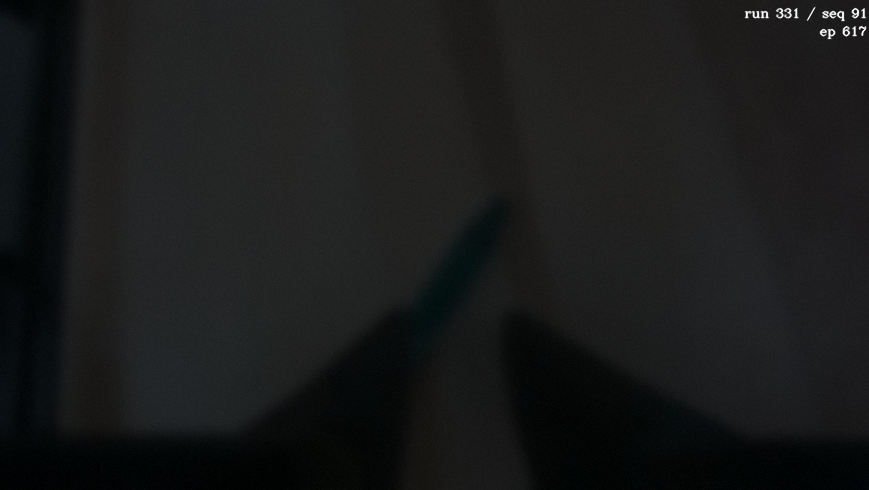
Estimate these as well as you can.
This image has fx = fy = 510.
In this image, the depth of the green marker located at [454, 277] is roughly 4.5 inches.
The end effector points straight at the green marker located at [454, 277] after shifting 0.0 inches to the left and 0.3 inches up.
